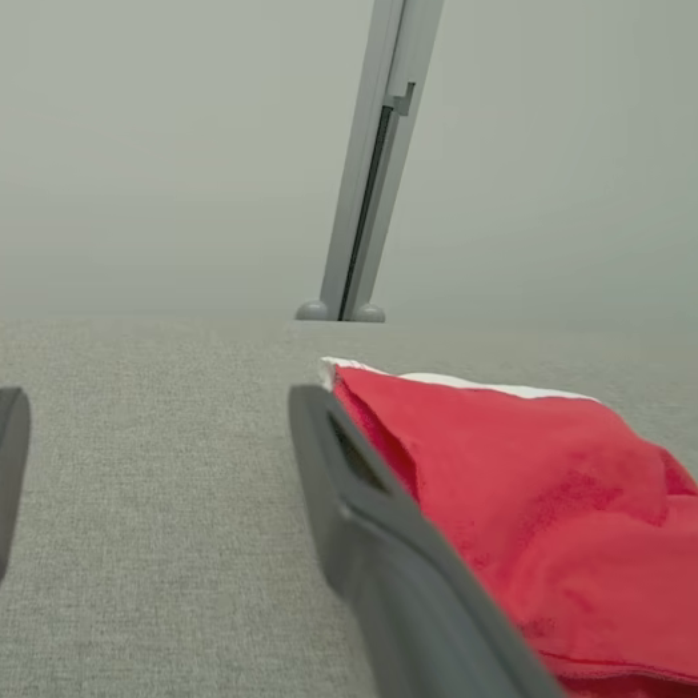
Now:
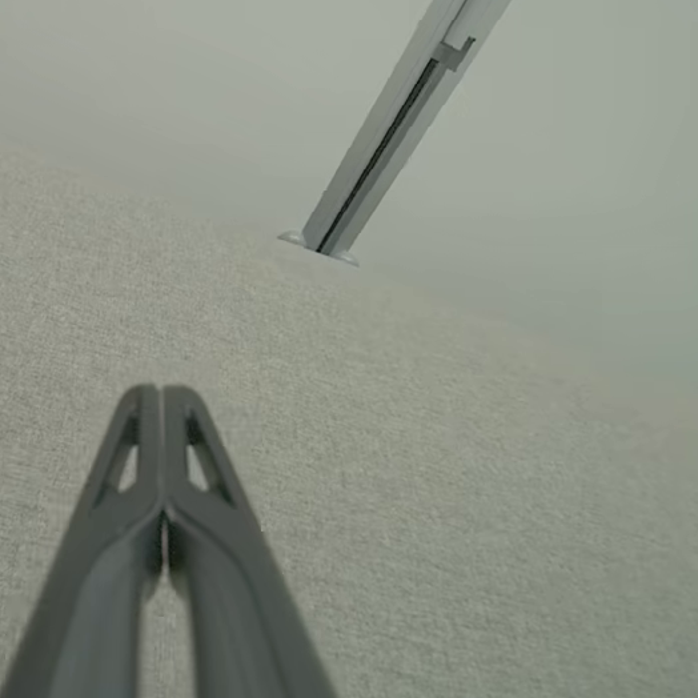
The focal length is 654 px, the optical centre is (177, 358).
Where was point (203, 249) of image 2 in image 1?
[209, 356]
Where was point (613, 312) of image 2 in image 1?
[656, 279]
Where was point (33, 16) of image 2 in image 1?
[21, 194]
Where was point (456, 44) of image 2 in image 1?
[399, 92]
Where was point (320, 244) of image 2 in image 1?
[341, 306]
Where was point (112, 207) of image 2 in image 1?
[119, 343]
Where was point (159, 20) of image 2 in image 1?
[128, 162]
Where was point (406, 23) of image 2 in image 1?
[347, 90]
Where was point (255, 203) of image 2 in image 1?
[266, 288]
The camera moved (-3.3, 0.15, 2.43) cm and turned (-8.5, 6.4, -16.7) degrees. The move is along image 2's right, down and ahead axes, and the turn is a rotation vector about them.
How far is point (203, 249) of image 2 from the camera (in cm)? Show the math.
In image 1: (209, 356)
Lens distortion: small
Without the rotation = (209, 356) rotated by (8.5, -6.4, 16.7) degrees = (150, 258)
Shift in x = 150 - 203 = -53 px
Pixels from centre = 150 - 177 = -27 px
Depth = (focal length * move right - pixels from centre * move ahead) / shift = (654 * (-3.3) - (-27) * 2.43) / (-53) = (-2158.2 - (-65.61)) / (-53) = -2092.59 / (-53) = 39.5 cm
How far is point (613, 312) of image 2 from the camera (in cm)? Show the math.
In image 1: (656, 279)
Lens distortion: too large to triangulate
Depth ≈ 85.9 cm
